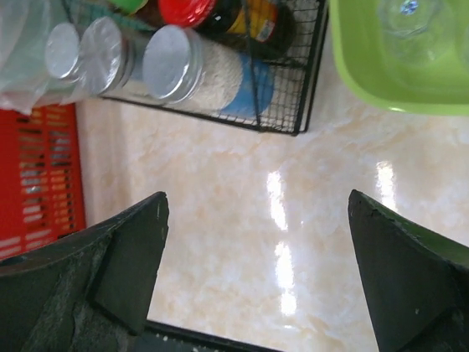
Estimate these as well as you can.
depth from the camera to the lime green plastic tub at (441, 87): I'd estimate 312 mm.
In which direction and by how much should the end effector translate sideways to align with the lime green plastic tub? 171 mm to the right to line up with the lime green plastic tub.
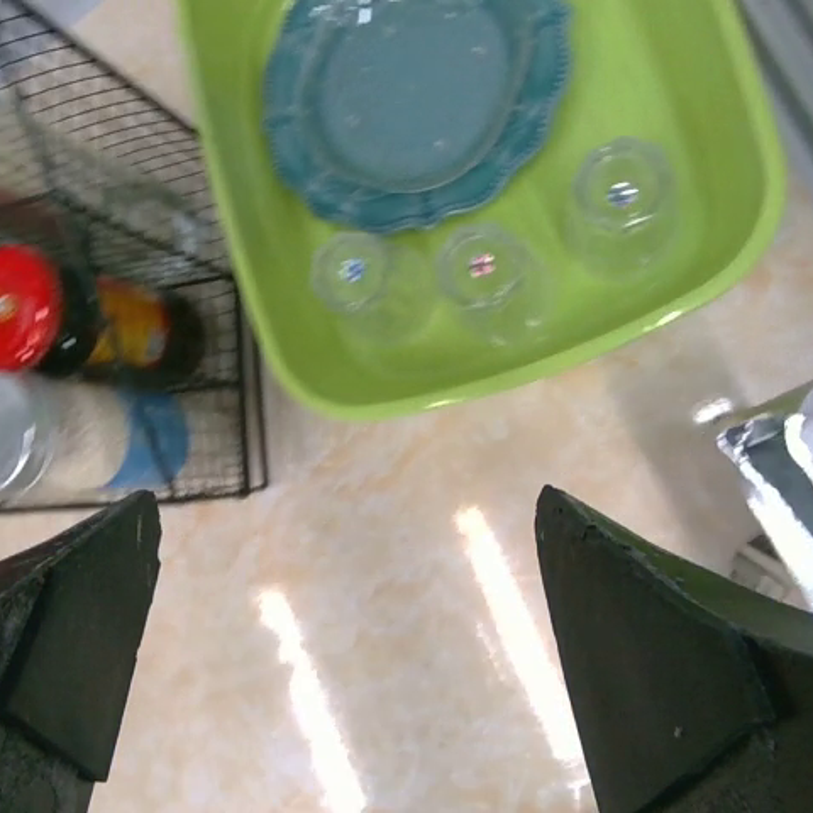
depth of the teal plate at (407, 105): I'd estimate 428 mm.
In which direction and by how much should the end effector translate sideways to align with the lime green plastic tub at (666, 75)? 176 mm to the right to line up with the lime green plastic tub.
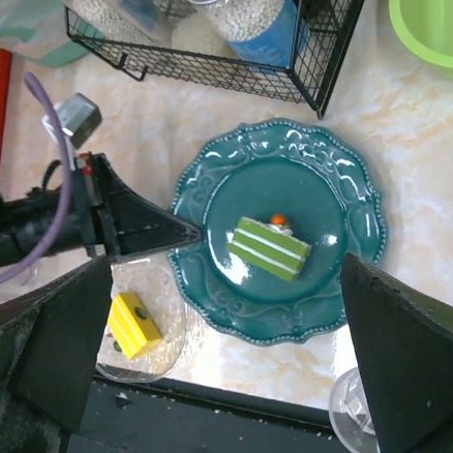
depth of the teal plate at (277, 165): I'd estimate 395 mm.
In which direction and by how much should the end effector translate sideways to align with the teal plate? 43 mm to the right to line up with the teal plate.
